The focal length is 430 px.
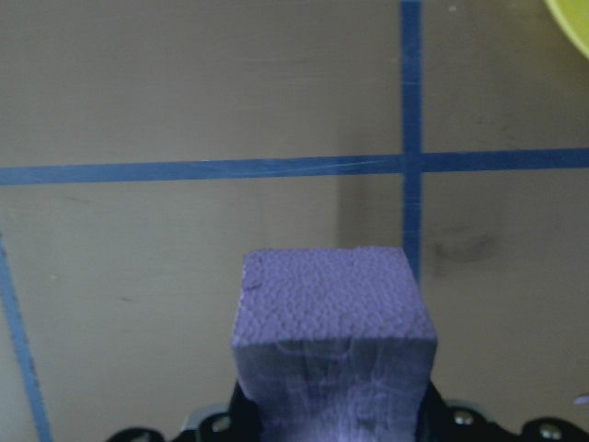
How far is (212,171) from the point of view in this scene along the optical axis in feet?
0.769

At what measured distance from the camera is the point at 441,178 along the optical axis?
226 mm

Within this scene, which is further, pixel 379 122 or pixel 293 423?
pixel 379 122

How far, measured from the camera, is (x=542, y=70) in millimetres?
207

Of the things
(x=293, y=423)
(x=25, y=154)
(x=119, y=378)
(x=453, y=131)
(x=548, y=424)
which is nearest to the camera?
(x=548, y=424)

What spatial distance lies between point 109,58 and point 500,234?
22.8 centimetres

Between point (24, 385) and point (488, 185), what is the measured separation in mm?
320

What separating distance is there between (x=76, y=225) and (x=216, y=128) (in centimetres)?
10.3

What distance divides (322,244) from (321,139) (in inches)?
2.31

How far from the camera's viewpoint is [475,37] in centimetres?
20.6

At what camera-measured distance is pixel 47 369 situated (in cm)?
28.1

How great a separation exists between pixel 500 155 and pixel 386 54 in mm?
78

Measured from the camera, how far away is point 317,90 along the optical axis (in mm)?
218

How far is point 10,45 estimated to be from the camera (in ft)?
0.734

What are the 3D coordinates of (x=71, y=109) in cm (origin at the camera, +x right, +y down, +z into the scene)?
(-12.3, -6.1, 23.1)

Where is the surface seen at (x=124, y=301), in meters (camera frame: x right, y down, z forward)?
(-0.107, 0.050, 0.262)

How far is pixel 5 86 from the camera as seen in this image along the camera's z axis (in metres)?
0.230

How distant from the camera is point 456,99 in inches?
8.44

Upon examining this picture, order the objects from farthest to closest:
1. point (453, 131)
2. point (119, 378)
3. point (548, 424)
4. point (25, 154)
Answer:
point (119, 378), point (25, 154), point (453, 131), point (548, 424)

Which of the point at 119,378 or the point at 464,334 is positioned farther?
the point at 119,378

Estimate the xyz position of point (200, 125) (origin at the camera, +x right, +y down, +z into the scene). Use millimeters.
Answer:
(-53, -51, 228)

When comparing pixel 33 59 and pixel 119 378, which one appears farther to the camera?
pixel 119 378
